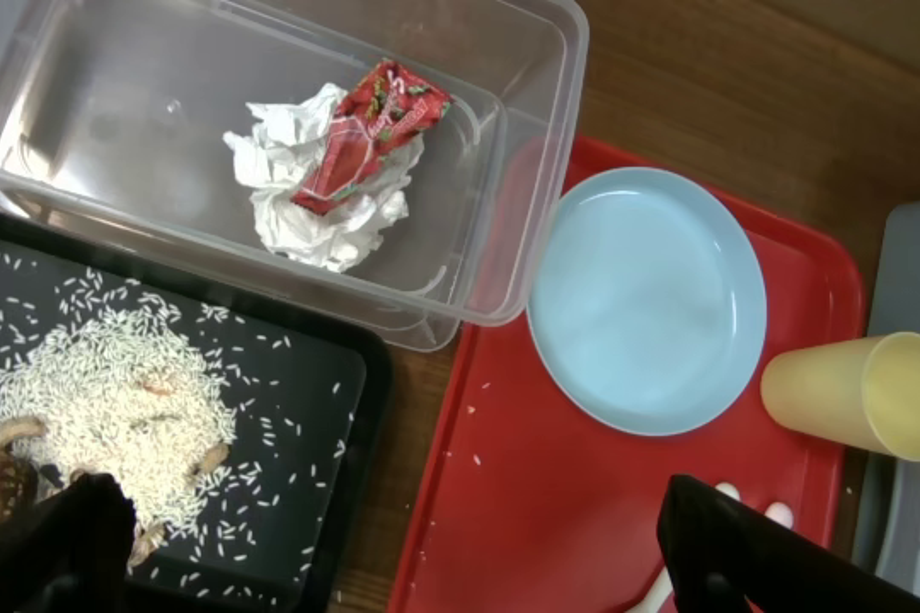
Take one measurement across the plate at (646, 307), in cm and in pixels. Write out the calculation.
True span ≈ 18.5 cm
Edge pixels: (614, 426), (690, 180)
Span in the image = sqrt((690 - 614)^2 + (426 - 180)^2) = 257 px
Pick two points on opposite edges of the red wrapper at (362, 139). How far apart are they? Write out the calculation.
True span ≈ 3.9 cm
Edge pixels: (336, 113), (382, 159)
Span in the image = sqrt((382 - 336)^2 + (159 - 113)^2) = 65 px
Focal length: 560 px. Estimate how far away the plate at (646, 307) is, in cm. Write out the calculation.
Depth = focal length * true span / span in the image = 560 * 18.5 / 257 = 40.3 cm
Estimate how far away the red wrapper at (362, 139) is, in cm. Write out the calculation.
Depth = focal length * true span / span in the image = 560 * 3.9 / 65 = 33.6 cm
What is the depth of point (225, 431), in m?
0.329
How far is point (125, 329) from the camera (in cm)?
32.6
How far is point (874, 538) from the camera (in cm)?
39.4
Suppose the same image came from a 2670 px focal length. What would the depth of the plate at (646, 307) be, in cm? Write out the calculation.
Depth = focal length * true span / span in the image = 2670 * 18.5 / 257 = 192.2 cm
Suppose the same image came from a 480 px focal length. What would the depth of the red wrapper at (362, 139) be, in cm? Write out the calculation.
Depth = focal length * true span / span in the image = 480 * 3.9 / 65 = 28.8 cm
